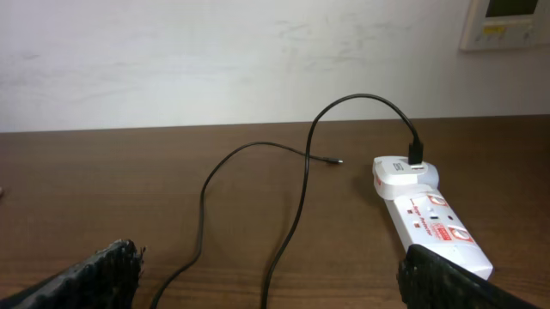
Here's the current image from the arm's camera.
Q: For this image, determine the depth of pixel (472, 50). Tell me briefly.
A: About 53.3 cm.
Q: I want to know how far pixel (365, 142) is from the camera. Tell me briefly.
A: Close to 52.5 cm.
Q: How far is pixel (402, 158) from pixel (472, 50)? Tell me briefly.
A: Estimated: 35.1 cm.
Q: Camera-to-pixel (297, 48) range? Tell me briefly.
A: Roughly 55.0 cm from the viewpoint.
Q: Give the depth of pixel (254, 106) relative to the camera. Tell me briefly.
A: Roughly 61.4 cm.
